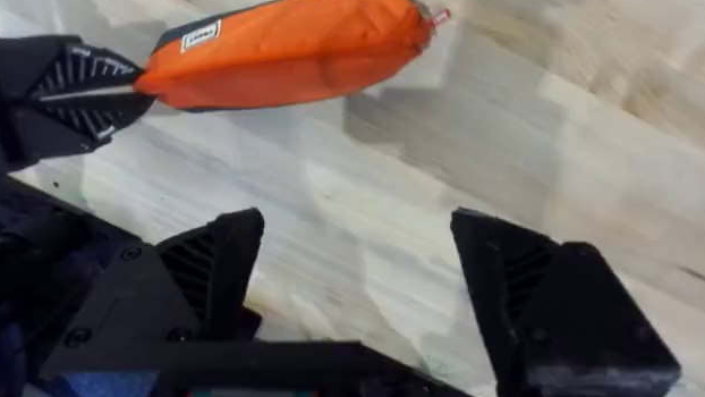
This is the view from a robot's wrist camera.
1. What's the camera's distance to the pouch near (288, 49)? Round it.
29 centimetres
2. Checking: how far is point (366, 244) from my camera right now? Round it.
47 centimetres
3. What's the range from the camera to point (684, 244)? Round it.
41 centimetres
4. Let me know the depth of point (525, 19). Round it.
34 centimetres
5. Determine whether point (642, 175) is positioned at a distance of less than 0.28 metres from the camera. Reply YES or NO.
NO
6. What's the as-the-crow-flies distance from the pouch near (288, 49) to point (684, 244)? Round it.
42 centimetres
